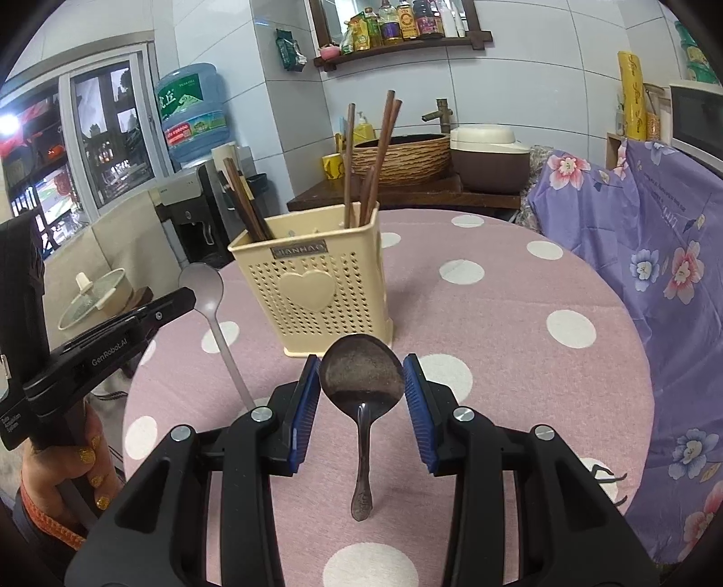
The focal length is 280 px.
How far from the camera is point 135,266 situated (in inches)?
33.07

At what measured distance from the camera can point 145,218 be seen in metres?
0.86

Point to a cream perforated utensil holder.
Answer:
[316,289]

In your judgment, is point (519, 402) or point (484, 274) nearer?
point (519, 402)

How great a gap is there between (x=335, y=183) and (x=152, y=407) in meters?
1.01

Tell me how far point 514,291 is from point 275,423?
366mm

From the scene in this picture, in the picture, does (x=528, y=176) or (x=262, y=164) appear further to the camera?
(x=262, y=164)

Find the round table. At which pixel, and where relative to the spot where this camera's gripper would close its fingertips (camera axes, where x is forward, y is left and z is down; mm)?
[520,361], offset (128, -169, 39)

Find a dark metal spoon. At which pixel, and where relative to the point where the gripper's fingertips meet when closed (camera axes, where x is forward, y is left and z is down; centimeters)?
[362,375], offset (-1.4, 0.1, -0.1)

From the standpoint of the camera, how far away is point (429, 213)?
0.63 metres

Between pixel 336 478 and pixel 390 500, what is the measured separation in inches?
2.01

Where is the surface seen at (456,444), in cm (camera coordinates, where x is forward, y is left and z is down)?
(6.9, -2.7, 4.5)

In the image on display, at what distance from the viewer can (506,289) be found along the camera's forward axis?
14.04 inches

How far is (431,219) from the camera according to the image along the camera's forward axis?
0.59 meters

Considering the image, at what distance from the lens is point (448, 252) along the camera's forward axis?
1.530 feet

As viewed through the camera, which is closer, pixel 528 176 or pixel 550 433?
pixel 550 433

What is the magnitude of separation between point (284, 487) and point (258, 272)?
0.672ft

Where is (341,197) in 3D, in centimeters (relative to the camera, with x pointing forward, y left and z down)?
(88.4, 6.9, -31.1)

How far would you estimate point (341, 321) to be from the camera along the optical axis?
0.940 ft

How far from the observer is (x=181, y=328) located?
429 mm
